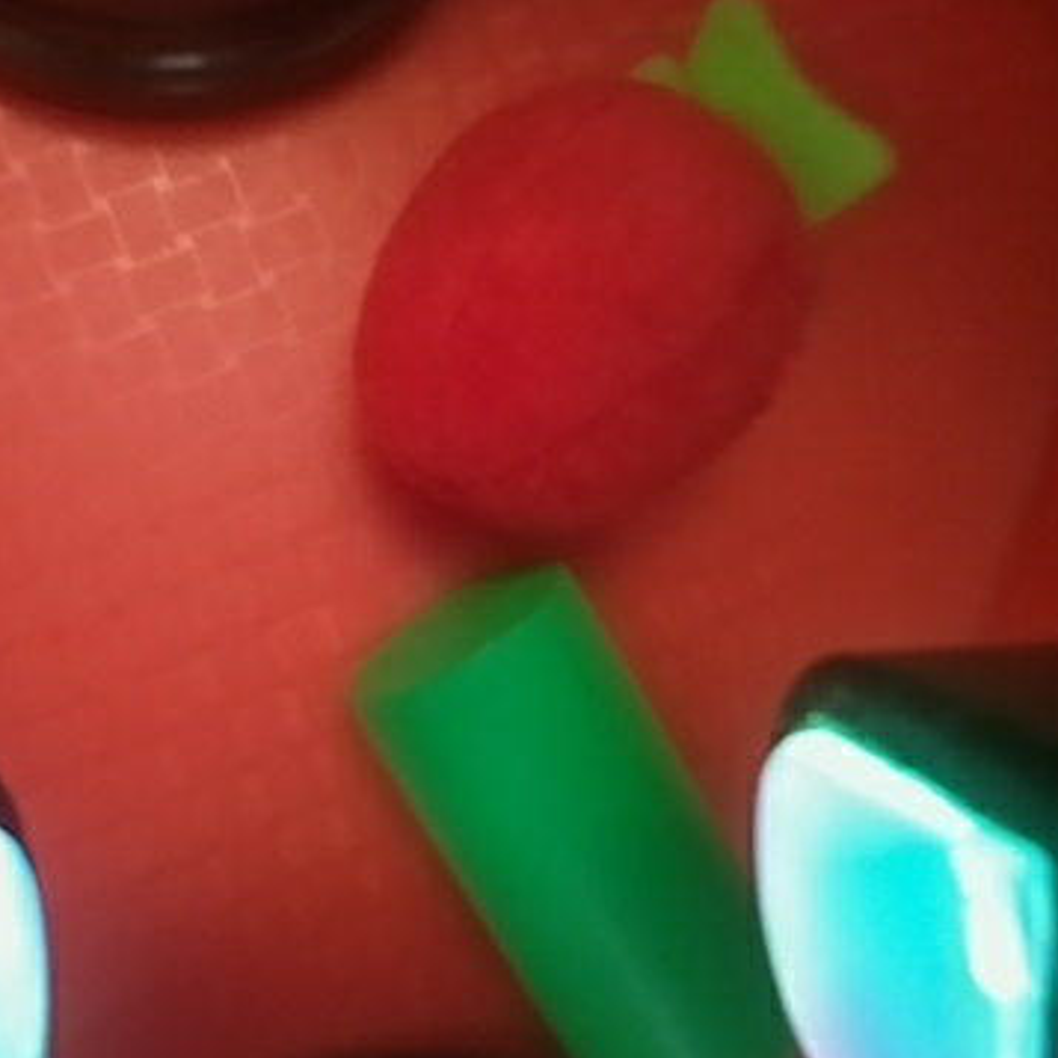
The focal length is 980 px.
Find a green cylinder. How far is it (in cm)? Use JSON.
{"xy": [579, 840], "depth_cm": 10.3}
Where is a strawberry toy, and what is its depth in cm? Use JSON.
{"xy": [582, 348], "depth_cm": 9.3}
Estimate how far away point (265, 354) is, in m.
0.127
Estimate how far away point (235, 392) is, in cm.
12.6
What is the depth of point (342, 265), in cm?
12.9
